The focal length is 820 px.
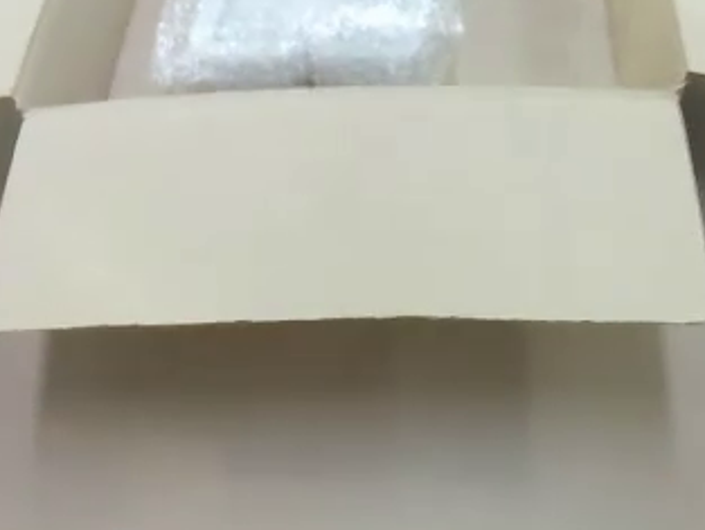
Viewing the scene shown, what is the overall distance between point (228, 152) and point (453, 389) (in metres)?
0.171

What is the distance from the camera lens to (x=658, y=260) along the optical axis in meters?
0.345

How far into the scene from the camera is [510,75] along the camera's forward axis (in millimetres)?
524

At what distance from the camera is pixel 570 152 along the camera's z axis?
14.78 inches

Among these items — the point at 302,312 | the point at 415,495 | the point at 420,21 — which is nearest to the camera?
the point at 302,312

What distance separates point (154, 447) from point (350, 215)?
0.172 metres

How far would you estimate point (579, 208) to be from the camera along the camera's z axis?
1.180 feet

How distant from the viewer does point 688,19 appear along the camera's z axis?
0.401 m

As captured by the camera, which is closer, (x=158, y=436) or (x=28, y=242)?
(x=28, y=242)

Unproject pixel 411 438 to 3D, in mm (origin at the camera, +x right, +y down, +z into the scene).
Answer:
(30, 91, 420)

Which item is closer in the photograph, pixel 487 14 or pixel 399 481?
pixel 399 481

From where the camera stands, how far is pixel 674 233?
35.2cm

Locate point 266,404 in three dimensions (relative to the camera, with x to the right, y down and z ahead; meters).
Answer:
(-0.047, 0.074, 0.435)

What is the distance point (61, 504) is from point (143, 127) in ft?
0.675

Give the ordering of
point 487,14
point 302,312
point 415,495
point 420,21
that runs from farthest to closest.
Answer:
point 487,14
point 420,21
point 415,495
point 302,312

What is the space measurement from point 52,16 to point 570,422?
15.00 inches

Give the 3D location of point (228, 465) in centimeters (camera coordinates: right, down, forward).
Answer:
(-6.7, 10.5, 42.1)

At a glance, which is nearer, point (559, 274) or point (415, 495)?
point (559, 274)

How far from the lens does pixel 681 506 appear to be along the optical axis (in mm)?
391

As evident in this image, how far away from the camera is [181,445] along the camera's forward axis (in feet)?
1.404

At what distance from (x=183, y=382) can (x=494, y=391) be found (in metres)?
0.171

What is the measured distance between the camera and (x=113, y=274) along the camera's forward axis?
1.190 feet

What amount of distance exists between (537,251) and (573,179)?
1.73 inches
